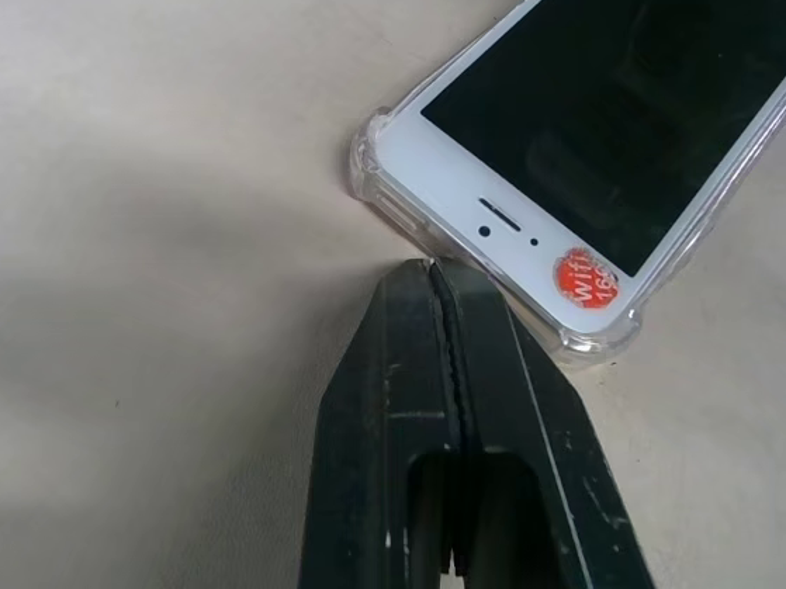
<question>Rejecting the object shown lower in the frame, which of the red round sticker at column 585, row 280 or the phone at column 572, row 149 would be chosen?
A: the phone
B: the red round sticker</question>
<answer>A</answer>
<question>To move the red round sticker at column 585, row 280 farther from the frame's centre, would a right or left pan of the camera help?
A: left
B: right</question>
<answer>A</answer>
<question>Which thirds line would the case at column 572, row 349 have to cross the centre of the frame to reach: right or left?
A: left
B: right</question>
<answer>A</answer>
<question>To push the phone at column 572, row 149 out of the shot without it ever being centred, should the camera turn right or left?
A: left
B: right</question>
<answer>A</answer>
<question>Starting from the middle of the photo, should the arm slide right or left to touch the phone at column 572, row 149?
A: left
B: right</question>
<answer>B</answer>
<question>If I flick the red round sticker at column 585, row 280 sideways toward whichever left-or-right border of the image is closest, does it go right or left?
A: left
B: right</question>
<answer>B</answer>
